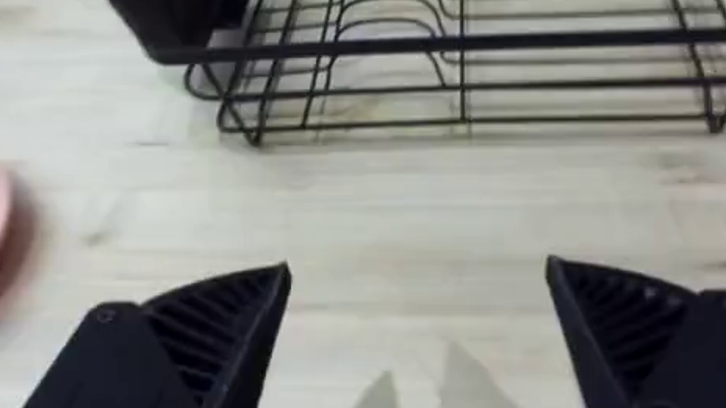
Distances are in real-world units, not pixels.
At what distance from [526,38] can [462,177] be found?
0.344 ft

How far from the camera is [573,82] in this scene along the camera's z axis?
15.93 inches

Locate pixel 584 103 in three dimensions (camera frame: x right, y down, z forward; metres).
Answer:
(0.157, -0.071, 0.395)

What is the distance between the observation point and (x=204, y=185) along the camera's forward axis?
0.41m

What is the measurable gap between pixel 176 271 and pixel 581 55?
0.33 meters

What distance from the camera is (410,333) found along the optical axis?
0.32 meters

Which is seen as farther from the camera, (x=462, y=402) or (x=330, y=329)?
(x=330, y=329)

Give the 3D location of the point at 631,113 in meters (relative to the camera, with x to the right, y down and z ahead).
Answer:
(0.185, -0.063, 0.383)

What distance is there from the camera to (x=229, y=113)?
449 millimetres

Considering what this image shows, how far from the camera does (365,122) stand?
1.359 feet

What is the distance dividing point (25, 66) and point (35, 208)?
0.17m

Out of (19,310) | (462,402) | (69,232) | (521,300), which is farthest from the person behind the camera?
(69,232)

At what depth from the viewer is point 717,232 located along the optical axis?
0.32m

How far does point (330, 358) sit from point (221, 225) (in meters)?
0.12

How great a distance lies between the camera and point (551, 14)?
460 millimetres

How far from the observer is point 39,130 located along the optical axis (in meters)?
0.47

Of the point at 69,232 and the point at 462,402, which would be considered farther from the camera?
the point at 69,232

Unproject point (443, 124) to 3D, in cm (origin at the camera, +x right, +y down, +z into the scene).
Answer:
(5.7, -5.6, 40.3)

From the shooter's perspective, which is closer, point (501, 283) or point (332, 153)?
point (501, 283)

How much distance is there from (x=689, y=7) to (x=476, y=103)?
0.20 m

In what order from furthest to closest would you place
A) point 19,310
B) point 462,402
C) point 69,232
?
point 69,232 > point 19,310 > point 462,402

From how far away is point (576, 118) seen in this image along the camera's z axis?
0.39 meters

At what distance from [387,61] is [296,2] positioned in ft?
0.40
